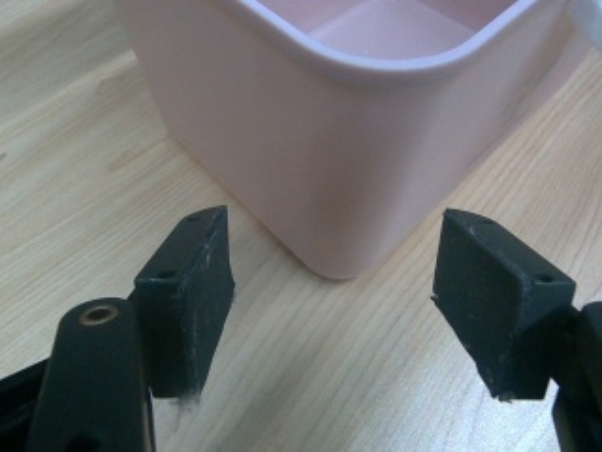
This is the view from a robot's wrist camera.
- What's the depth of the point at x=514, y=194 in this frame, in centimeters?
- 21.9 centimeters.
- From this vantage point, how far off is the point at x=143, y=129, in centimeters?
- 24.0 centimeters.
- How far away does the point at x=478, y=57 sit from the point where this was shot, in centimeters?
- 9.7 centimeters.
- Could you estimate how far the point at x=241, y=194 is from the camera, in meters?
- 0.197 meters.
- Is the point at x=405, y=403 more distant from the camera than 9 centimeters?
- Yes.
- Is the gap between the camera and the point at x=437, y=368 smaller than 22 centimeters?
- Yes.
